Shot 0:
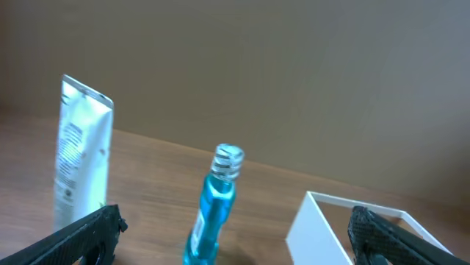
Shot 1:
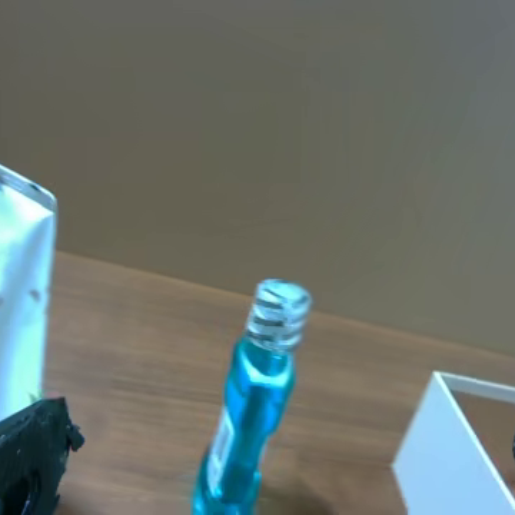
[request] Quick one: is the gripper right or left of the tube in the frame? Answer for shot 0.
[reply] right
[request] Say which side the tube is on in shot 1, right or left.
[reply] left
